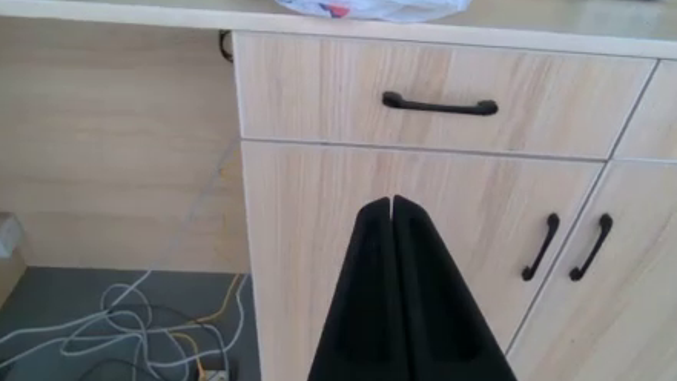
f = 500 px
Prompt: please estimate depth for the spot at column 223, row 318
Response: Looks like 51.7 inches.

Prompt: the depth at the spot at column 166, row 297?
Response: It's roughly 53.5 inches from the lens.

Prompt: Which is farther away in this picture, the spot at column 203, row 26 or the spot at column 490, row 283?
Response: I'd go with the spot at column 490, row 283.

Prompt: depth of the spot at column 534, row 146
Response: About 23.7 inches.

Prompt: Estimate how far the spot at column 490, row 283 lies from the spot at column 534, row 146 in the physical scene.
Response: Somewhere around 9.8 inches.

Prompt: does the spot at column 63, row 331 sit closer to the lens than the spot at column 22, row 99 does
True or false?
Response: False

